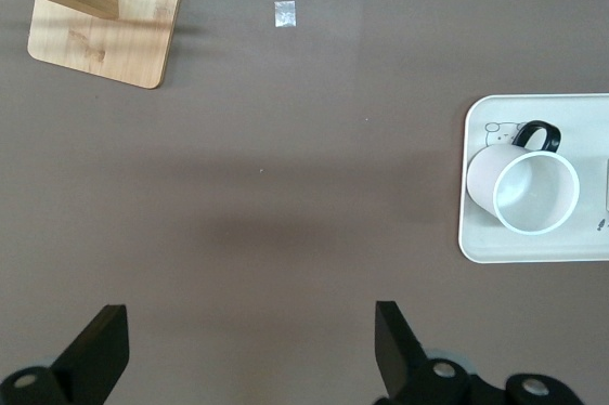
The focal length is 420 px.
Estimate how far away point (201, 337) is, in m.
0.573
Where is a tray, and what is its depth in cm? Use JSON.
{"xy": [588, 119], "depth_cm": 53.0}
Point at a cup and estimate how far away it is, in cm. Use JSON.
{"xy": [527, 187], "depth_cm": 54.3}
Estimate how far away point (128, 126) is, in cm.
52.4
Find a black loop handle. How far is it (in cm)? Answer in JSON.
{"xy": [553, 135], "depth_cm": 49.0}
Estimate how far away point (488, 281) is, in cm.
56.5
